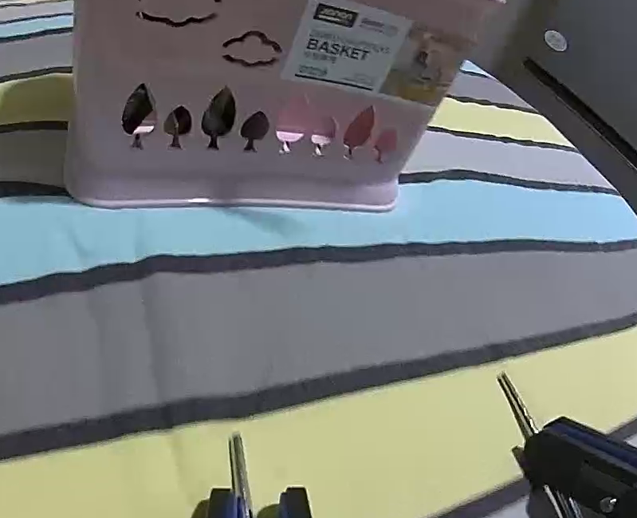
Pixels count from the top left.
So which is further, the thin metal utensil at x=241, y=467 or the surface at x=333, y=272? The surface at x=333, y=272.
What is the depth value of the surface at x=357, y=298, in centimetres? About 17.7 cm.
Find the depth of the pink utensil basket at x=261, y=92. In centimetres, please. About 16.4 cm.
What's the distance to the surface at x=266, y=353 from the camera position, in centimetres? About 14.8 cm.
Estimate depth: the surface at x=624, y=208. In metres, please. About 0.336 m.
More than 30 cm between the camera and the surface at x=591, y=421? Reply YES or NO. NO.
